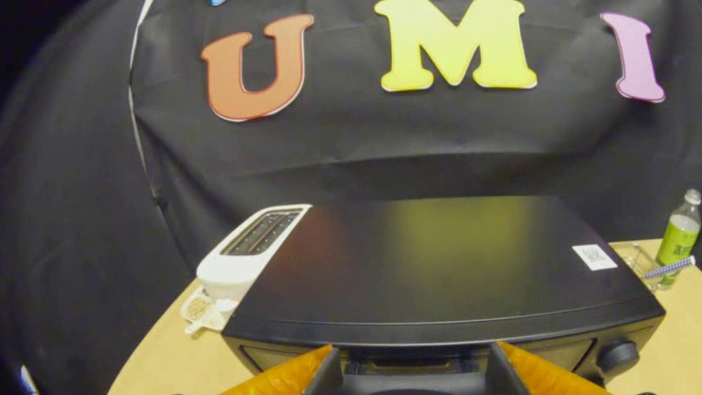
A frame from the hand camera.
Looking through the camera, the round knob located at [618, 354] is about 10.3 centimeters away.
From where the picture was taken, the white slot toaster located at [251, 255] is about 33.0 centimeters away.
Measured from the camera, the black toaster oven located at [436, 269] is 20.7 centimeters away.
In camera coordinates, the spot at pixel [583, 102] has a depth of 48.5 centimeters.
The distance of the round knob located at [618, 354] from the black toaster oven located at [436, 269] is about 15.9 centimeters.
